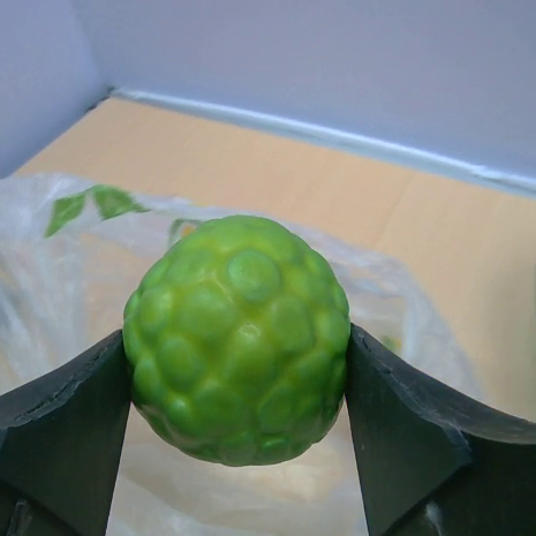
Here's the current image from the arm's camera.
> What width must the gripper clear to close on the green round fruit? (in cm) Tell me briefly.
The green round fruit measures 6.2 centimetres across.
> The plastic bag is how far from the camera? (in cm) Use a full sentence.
The z-distance from the camera to the plastic bag is 32.7 centimetres.
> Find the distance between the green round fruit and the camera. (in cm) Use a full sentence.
The green round fruit lies at roughly 11.3 centimetres from the camera.
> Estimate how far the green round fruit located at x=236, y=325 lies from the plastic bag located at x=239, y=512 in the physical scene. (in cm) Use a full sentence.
From the plastic bag located at x=239, y=512 to the green round fruit located at x=236, y=325 it is 26.6 centimetres.
